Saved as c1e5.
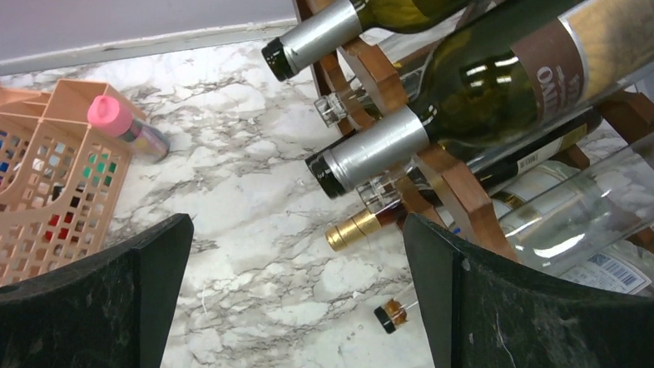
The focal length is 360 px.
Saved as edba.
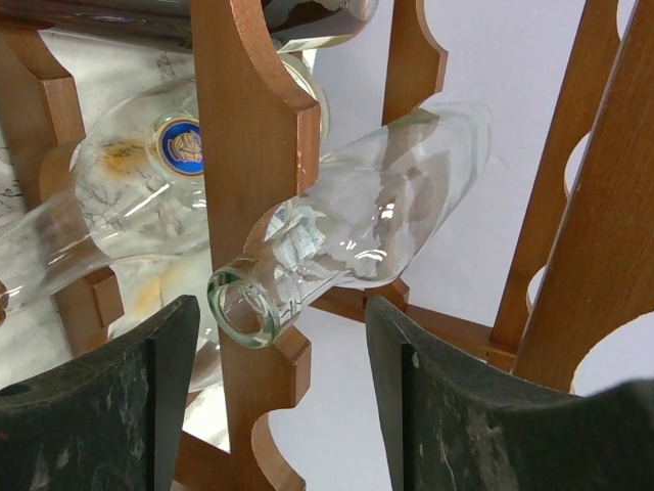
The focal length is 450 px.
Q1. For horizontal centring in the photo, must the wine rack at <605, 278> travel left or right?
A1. left

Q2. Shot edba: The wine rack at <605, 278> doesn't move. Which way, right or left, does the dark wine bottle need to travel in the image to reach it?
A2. right

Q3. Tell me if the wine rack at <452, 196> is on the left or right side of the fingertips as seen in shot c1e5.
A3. right

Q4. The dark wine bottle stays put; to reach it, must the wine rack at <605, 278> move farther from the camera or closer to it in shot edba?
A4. farther

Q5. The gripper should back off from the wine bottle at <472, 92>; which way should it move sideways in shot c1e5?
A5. left

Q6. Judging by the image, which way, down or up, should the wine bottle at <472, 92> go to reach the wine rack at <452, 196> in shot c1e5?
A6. down

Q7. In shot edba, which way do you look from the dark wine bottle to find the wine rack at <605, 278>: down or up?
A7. down

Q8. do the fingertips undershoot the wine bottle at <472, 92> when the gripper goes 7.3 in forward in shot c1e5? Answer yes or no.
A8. No.

